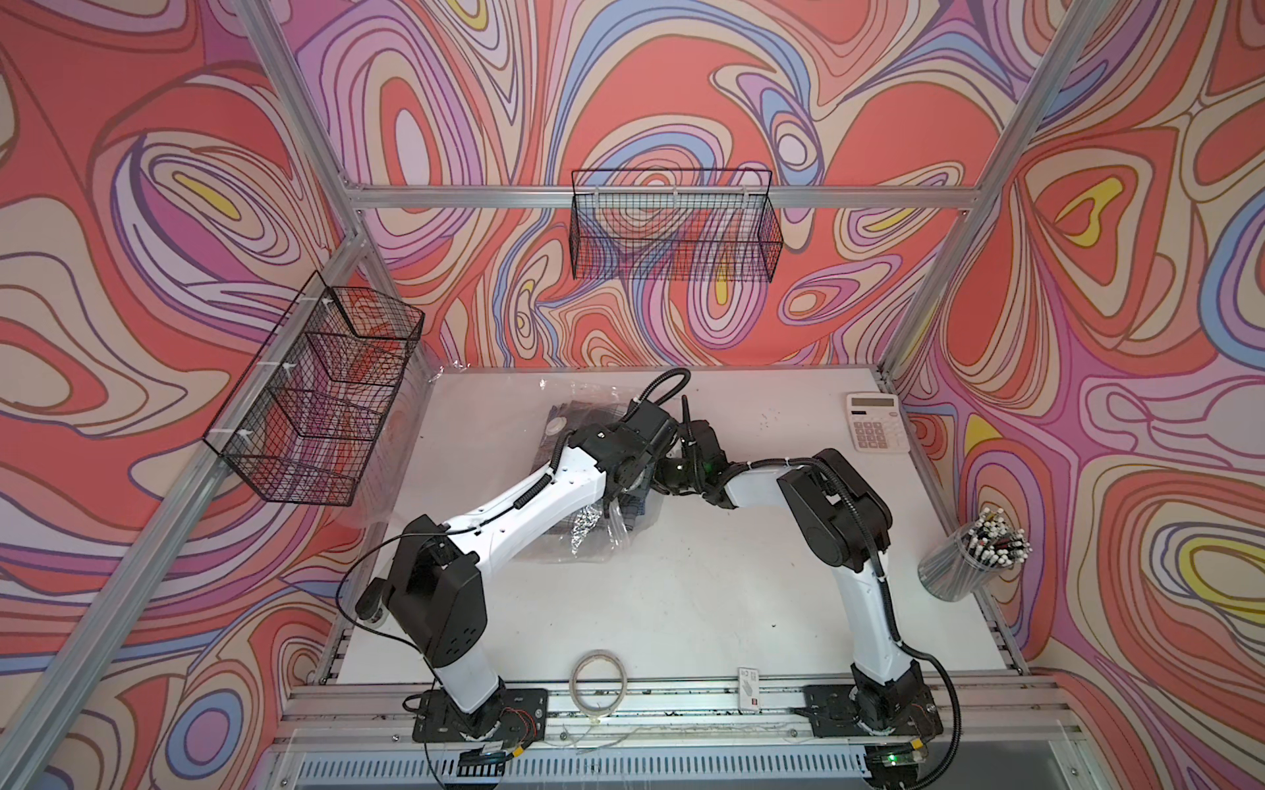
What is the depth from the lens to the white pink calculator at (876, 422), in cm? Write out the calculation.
Opposite edges: (850, 427), (903, 418)
Actual size ≈ 12.5 cm
Size in the image = √((903 − 850)² + (427 − 418)²) = 54 px
Focal length ≈ 480 px
Distance = focal length × actual size ÷ size in the image = 480 × 12.5 ÷ 54 = 111.1 cm
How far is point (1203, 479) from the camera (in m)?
0.561
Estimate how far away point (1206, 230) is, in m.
0.562
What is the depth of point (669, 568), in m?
0.912
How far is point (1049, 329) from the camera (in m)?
0.771
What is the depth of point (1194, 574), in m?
0.576
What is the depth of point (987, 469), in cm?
92.0
